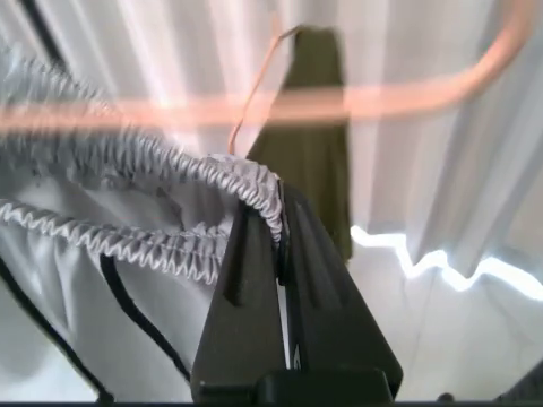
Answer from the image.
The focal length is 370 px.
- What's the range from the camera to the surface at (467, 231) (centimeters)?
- ~126.8 centimeters.
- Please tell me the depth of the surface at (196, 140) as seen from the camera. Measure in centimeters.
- ~133.9 centimeters.
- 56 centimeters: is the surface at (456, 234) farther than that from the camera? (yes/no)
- Yes.
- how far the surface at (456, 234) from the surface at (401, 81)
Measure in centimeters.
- ~59.5 centimeters.
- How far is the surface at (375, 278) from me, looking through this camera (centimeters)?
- ~138.8 centimeters.
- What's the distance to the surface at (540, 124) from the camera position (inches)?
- ~37.2 inches.
